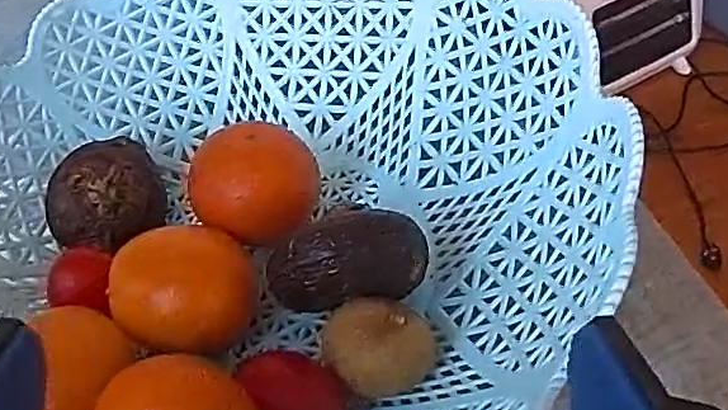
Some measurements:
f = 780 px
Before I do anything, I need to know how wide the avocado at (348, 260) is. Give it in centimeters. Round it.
2
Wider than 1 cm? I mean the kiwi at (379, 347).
Yes
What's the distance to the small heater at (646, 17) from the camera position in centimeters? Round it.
125
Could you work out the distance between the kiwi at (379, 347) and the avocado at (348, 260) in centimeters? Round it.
2
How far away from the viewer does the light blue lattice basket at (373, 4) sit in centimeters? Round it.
26
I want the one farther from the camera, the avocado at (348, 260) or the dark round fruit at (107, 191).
dark round fruit
